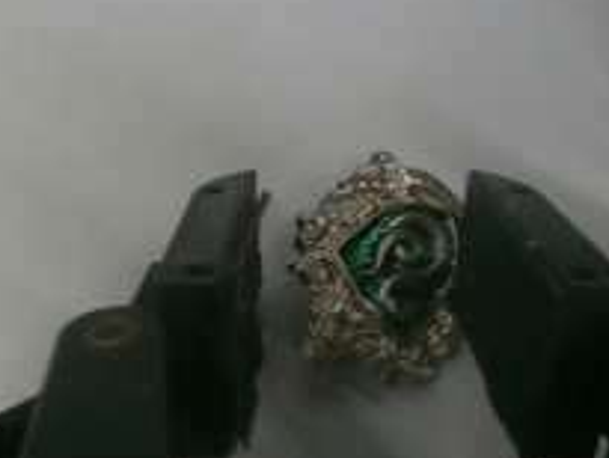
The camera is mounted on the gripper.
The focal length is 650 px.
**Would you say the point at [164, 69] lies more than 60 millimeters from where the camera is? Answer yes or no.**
Yes.

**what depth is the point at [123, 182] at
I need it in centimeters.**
12 centimeters.

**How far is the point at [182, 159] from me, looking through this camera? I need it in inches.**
5 inches.

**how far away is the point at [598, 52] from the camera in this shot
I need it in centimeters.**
15 centimeters.

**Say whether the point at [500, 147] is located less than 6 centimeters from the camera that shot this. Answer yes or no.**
No.

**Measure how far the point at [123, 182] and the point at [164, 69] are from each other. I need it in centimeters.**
3 centimeters.

